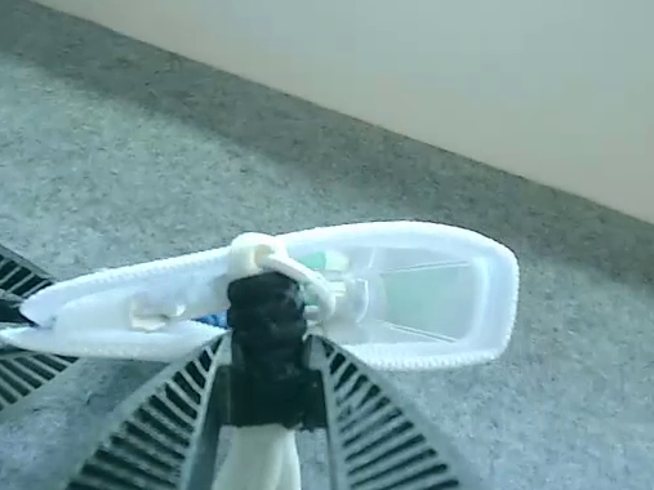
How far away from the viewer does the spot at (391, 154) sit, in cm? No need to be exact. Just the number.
50
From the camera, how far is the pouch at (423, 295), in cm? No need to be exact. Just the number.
14
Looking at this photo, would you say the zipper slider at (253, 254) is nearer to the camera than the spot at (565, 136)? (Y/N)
Y.
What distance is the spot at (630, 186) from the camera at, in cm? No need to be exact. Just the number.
52
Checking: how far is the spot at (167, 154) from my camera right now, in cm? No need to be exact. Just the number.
44
